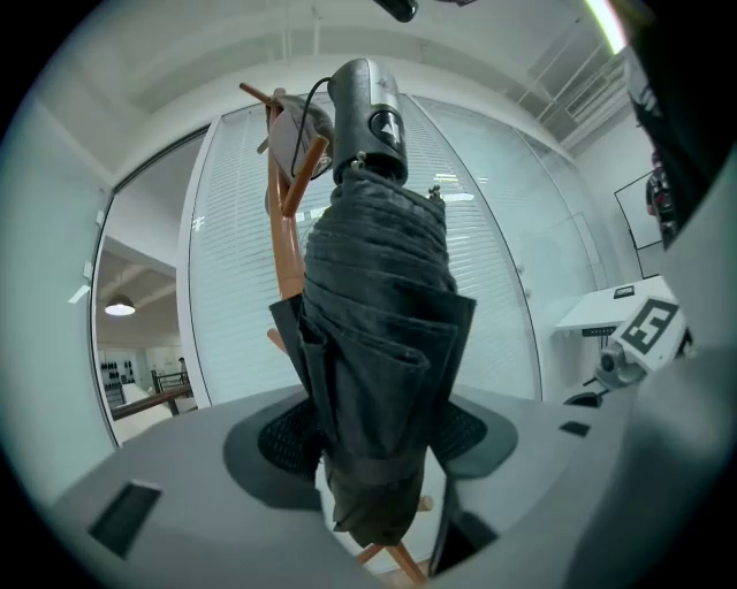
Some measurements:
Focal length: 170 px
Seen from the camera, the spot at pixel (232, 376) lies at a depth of 35.6 centimetres.
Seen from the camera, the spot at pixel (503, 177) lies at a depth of 62.8 centimetres.
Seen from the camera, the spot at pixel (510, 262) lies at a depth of 53.3 centimetres.
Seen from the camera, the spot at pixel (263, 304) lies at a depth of 40.8 centimetres.
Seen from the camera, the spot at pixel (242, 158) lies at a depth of 47.6 centimetres.
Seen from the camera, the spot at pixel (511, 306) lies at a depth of 50.1 centimetres.
